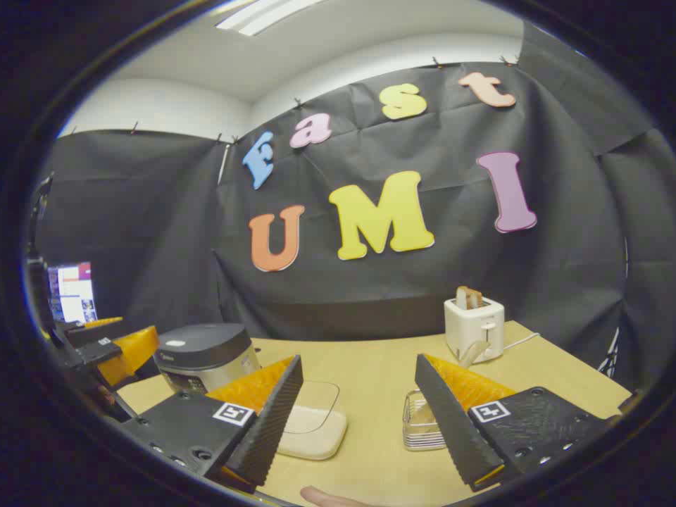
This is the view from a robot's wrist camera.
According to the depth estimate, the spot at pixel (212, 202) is 117.2 cm from the camera.
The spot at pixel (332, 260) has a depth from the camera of 90.5 cm.
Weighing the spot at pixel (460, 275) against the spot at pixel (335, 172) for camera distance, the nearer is the spot at pixel (460, 275).
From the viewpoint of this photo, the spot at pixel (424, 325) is 73.5 cm away.
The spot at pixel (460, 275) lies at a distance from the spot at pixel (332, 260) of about 48.0 cm.
